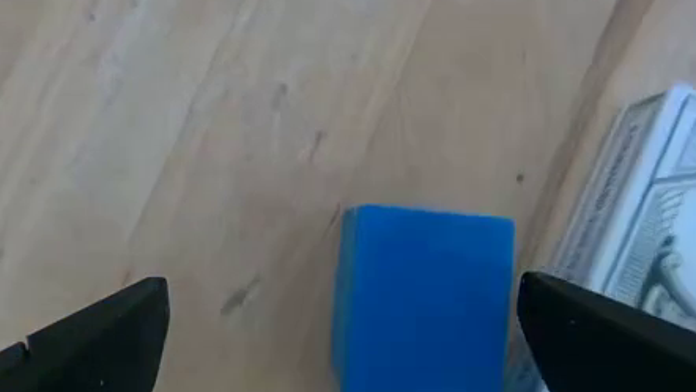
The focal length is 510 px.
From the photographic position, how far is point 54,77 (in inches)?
5.00

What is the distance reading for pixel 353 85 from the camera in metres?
0.139

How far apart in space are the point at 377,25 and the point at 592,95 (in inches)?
2.47

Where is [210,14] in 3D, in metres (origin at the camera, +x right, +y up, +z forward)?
(-0.037, 0.049, 0.135)

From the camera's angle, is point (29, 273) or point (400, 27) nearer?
point (29, 273)

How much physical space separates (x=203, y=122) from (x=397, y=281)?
0.066 metres

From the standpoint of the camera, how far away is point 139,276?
4.94 inches

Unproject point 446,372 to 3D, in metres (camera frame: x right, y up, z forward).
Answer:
(0.019, -0.035, 0.104)

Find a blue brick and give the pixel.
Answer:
(419, 314)

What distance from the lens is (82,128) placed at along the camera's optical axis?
0.127m

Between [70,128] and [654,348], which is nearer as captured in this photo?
[654,348]

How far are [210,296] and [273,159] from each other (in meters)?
0.039

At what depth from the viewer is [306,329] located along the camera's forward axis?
13.1cm

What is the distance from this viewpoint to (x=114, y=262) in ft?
0.410

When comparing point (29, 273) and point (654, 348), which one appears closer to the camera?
point (654, 348)

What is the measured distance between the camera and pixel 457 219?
0.106 metres

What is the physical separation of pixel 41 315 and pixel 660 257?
0.150m

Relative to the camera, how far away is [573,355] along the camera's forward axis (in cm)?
9.2
